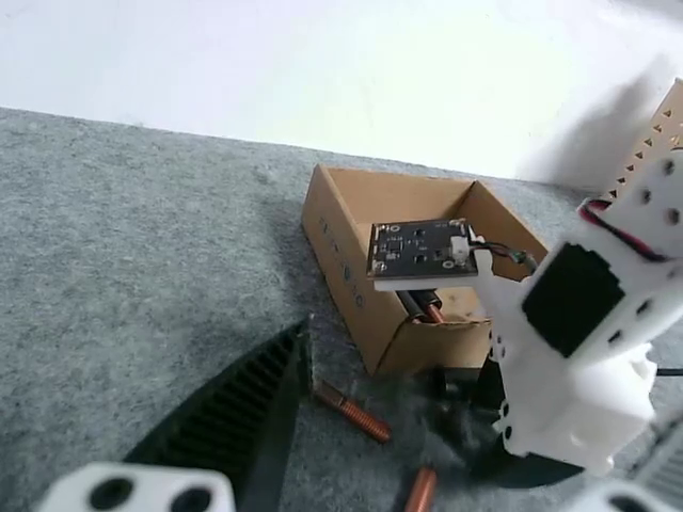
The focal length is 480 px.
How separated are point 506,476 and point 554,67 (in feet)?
1.449

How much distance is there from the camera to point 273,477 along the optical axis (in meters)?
0.093

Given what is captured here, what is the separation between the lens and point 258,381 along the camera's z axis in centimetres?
10.5

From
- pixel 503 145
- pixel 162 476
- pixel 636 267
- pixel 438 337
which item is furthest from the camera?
pixel 503 145

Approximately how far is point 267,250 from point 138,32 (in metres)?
0.208

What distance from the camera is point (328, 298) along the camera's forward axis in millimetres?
314

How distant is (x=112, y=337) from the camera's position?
0.244 meters

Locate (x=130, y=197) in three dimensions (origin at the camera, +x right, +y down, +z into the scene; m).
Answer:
(-0.149, -0.042, 0.343)

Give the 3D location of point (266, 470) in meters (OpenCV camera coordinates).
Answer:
(-0.014, 0.039, 0.089)

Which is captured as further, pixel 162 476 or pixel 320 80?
pixel 320 80

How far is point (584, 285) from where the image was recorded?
16.5 cm

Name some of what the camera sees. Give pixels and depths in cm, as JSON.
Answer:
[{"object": "box", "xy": [346, 256], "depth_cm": 29.8}]

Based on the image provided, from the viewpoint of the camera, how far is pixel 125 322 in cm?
25.4

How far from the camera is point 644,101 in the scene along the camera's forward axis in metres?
0.569

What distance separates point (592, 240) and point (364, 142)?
360mm

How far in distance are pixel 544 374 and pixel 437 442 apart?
0.087m

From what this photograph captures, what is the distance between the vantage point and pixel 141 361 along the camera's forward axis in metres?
0.238

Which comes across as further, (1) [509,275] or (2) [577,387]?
(1) [509,275]
